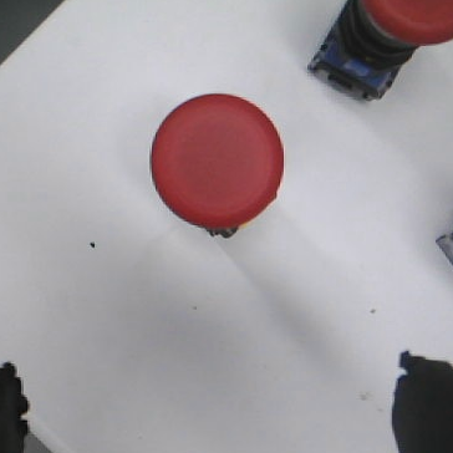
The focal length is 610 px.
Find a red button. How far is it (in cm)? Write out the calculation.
Location: (215, 148)
Edge pixels: (217, 95), (217, 228)
Span in the image = 228 − 95 = 133 px
Actual span ≈ 3.7 cm
Depth = focal length × actual span / span in the image = 610 × 3.7 / 133 = 17.0 cm
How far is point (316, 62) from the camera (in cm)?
22.9
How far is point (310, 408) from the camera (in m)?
0.251
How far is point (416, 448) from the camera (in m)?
0.110
